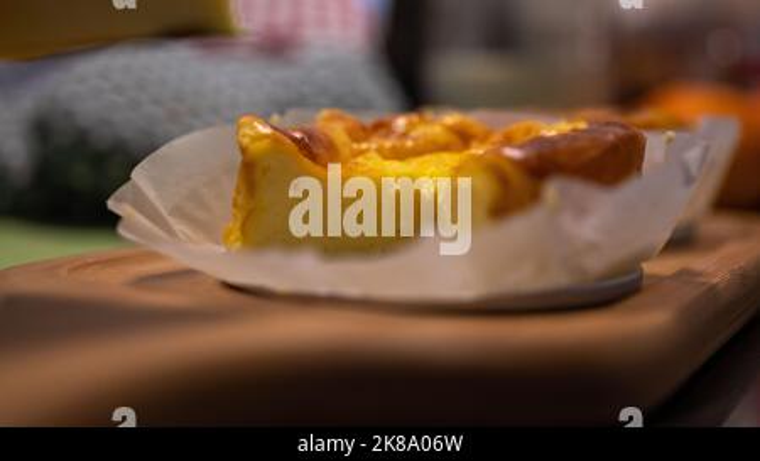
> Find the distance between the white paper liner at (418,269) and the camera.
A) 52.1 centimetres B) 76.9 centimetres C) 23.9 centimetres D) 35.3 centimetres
A
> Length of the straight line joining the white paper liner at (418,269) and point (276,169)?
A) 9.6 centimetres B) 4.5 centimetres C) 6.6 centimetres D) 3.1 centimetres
A
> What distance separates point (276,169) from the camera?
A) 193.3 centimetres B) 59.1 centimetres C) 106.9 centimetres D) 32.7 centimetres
B
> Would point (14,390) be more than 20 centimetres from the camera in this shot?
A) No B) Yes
B
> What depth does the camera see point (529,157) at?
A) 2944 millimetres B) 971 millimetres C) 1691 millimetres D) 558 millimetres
D
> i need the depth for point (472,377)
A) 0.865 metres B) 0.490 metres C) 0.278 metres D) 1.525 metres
B
